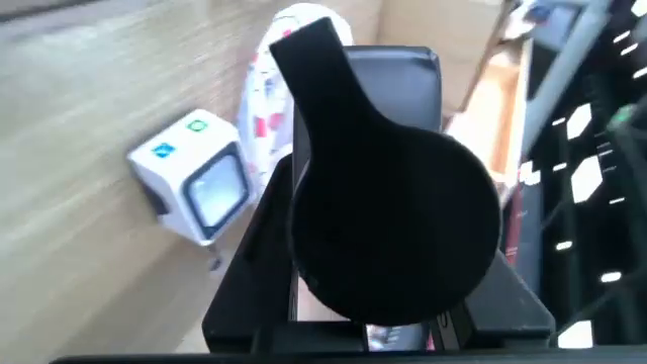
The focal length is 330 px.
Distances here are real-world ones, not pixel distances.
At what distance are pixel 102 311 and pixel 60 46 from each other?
27.9cm

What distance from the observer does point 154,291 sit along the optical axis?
1.392 ft

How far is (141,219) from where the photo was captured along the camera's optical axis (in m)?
0.353

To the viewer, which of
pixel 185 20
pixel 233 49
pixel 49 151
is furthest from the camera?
pixel 233 49

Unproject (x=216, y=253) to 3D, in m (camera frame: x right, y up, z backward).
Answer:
(-0.170, -0.118, -0.528)

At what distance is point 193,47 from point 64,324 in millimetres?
299

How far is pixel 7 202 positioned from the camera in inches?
9.12

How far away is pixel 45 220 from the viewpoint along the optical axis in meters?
0.261

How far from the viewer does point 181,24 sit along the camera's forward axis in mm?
298

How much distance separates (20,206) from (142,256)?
154 mm

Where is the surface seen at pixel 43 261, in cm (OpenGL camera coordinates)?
(-23.4, -6.9, -27.4)

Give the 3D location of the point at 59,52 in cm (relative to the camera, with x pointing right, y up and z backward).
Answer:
(-18.0, 8.7, -22.3)

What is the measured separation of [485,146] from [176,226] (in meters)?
1.077

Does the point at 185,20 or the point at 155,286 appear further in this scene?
the point at 155,286

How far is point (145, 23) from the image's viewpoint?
268 millimetres

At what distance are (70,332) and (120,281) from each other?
2.42 inches

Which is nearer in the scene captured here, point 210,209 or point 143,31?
point 143,31

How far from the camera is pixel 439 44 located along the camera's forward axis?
2.453 ft

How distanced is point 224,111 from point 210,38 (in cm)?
9.0

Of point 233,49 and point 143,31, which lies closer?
point 143,31

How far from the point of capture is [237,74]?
394 millimetres

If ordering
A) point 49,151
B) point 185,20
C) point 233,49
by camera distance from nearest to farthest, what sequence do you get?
point 49,151 → point 185,20 → point 233,49

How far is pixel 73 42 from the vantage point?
9.01 inches
